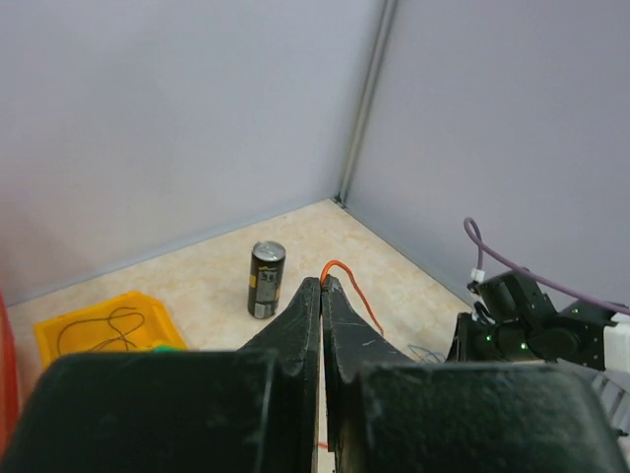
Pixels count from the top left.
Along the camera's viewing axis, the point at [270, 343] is 3.3 inches out.
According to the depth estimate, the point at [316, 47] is 30.5 inches from the camera.
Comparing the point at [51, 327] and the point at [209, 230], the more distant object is the point at [209, 230].
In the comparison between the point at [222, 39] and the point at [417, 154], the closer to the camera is the point at [222, 39].
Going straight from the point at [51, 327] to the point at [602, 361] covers 28.0 inches.
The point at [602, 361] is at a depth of 16.3 inches.
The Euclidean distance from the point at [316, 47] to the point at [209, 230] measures 17.7 inches.
